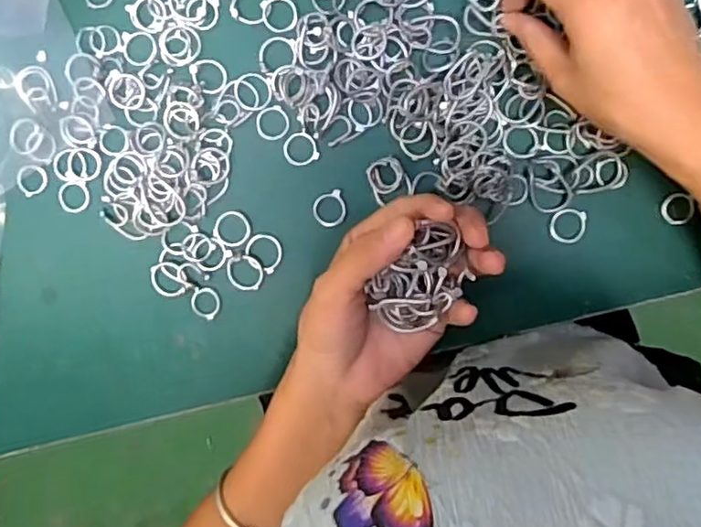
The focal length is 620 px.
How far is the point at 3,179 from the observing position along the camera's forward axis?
1.217ft

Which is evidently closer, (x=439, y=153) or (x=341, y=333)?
(x=341, y=333)

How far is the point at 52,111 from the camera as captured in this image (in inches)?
14.26

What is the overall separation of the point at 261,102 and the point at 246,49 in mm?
33

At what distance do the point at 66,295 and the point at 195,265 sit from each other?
0.291ft

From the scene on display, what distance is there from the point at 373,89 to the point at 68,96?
0.608 ft

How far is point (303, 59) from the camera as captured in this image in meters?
0.35

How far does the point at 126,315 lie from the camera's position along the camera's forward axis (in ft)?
1.28

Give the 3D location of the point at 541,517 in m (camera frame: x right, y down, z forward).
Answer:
(0.064, 0.085, 0.219)

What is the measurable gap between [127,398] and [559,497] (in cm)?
28.5

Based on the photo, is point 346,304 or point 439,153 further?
point 439,153

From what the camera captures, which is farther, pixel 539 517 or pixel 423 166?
pixel 423 166

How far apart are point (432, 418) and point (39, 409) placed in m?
0.28

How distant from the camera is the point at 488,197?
362 mm

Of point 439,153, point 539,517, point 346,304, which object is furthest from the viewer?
point 439,153

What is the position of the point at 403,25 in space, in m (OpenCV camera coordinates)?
(0.031, -0.138, 0.347)

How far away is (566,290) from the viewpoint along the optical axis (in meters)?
0.38

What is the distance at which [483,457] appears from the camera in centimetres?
23.8

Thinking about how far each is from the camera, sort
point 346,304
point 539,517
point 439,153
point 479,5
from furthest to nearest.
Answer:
point 439,153 → point 479,5 → point 346,304 → point 539,517

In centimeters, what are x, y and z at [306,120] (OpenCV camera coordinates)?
(-2.6, -8.5, 35.9)

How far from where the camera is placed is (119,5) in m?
0.35

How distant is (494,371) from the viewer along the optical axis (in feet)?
1.06

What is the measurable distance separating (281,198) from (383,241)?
0.11 meters
